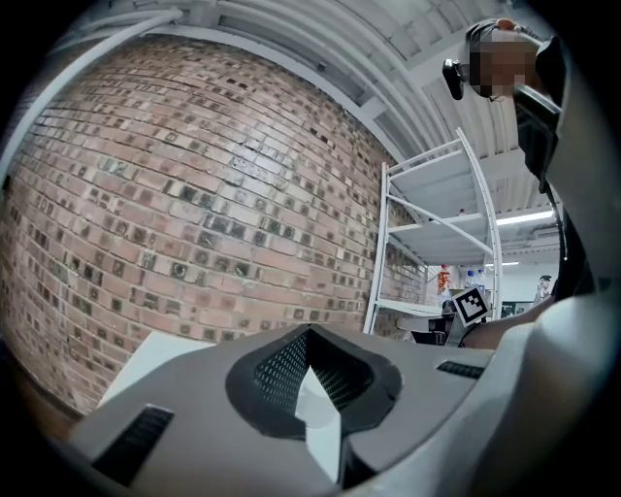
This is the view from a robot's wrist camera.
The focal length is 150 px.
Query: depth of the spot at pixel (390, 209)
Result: 41.6in
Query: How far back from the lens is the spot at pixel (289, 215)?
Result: 23.2in
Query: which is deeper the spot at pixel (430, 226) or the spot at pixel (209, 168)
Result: the spot at pixel (430, 226)
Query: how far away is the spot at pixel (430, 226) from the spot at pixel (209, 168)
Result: 41.2in
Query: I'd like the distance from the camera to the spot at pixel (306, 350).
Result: 3.7in
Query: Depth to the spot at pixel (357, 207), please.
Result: 32.4in
